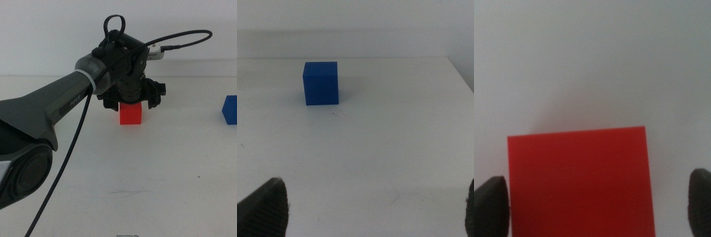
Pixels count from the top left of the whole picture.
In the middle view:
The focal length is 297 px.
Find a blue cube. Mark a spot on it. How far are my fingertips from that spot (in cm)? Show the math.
Where the fingertips would meet: at (376, 200), depth ≈ 11.9 cm
Blue cube: at (322, 83), depth ≈ 44.9 cm
Forward = object depth − fingertip depth = 44.9 − 11.9 = 33.0 cm
Right of the fingertips ≈ -6.2 cm
Down from the fingertips ≈ -8.8 cm
Total distance = √(forward² + right² + down²) = √(33.0² + (-6.2)² + (-8.8)²) = 34.7 cm
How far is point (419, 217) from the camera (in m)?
0.288
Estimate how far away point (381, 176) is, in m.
0.336
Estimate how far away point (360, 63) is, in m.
0.620
